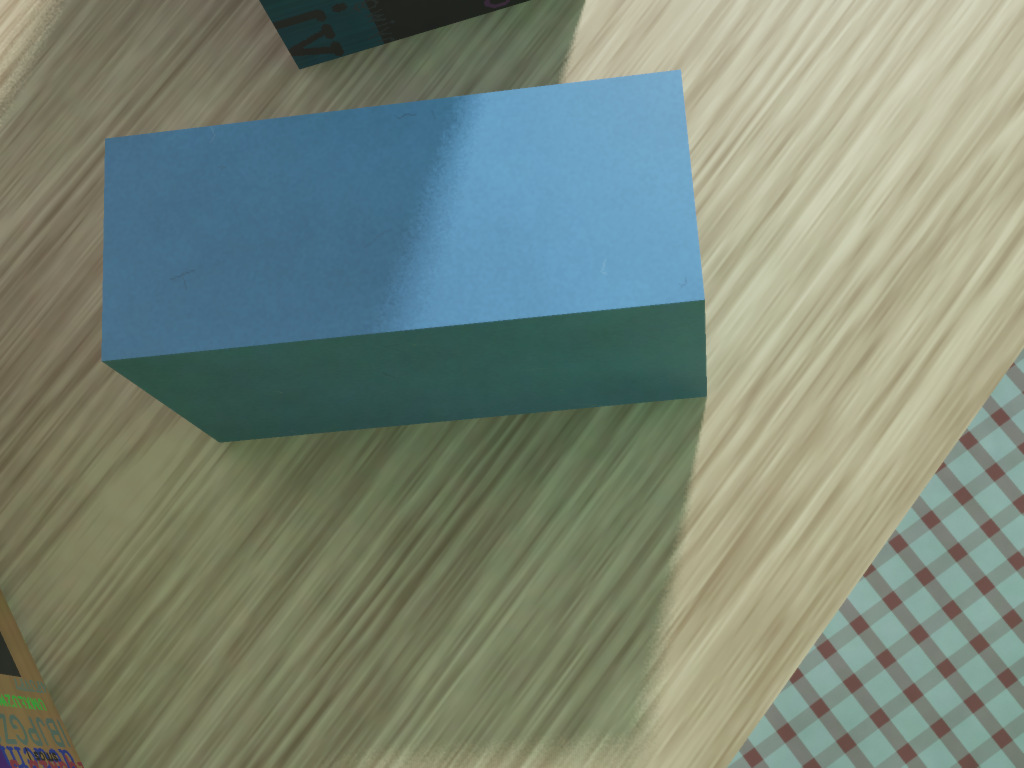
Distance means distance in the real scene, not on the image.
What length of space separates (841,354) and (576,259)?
0.232ft

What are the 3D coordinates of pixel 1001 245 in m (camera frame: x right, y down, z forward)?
(0.090, -0.025, 0.267)

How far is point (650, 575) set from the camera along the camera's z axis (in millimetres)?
260

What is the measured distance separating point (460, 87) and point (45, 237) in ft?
0.29

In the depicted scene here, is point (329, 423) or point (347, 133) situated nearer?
point (347, 133)

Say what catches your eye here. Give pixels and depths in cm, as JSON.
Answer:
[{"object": "block", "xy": [409, 261], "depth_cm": 22.2}]

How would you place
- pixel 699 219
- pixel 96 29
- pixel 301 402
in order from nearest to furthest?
pixel 301 402
pixel 699 219
pixel 96 29

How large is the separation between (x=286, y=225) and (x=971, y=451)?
873mm

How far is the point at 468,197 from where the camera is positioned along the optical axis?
0.22 metres

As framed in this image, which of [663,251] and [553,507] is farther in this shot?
[553,507]

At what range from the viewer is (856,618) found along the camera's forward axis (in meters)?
1.00

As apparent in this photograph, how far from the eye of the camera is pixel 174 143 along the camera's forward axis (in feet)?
0.76

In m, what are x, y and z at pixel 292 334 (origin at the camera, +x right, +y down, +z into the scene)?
(-0.033, -0.008, 0.221)

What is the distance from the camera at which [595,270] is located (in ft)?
0.71

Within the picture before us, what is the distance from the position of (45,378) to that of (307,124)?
91 millimetres

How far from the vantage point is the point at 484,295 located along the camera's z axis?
0.22m

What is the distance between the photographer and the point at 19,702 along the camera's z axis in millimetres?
254

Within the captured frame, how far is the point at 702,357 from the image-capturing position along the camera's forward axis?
0.24 m
